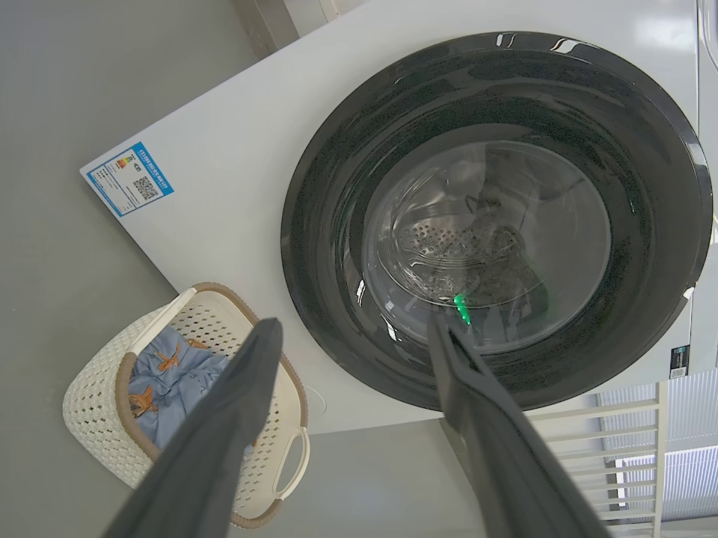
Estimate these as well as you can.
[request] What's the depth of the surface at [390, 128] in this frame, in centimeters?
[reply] Close to 35.5cm.
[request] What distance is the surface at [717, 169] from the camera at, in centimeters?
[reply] The camera is 35.2cm from the surface at [717, 169].
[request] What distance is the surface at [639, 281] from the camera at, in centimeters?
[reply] Estimated at 41.9cm.
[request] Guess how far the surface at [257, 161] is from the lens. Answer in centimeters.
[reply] Roughly 41.8cm from the viewpoint.
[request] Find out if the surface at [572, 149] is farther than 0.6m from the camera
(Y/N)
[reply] N.
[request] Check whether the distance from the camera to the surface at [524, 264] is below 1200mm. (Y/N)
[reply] Y.
